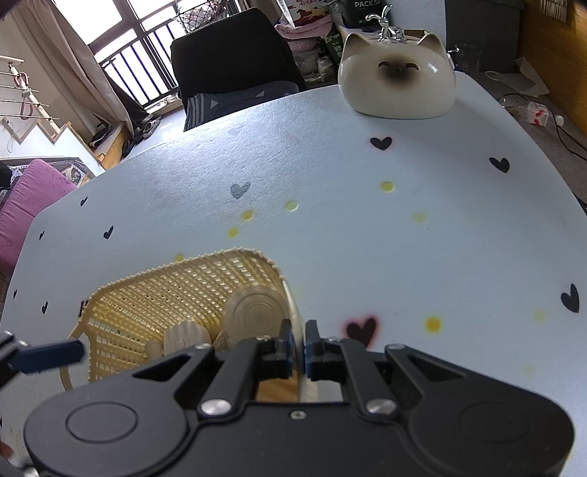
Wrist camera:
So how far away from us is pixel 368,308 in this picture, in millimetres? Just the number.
227

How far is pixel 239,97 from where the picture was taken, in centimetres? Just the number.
104.4

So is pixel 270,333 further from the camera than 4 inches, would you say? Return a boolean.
true

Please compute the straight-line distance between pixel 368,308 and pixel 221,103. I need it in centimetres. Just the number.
109.2

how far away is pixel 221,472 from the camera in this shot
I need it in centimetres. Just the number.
3.5

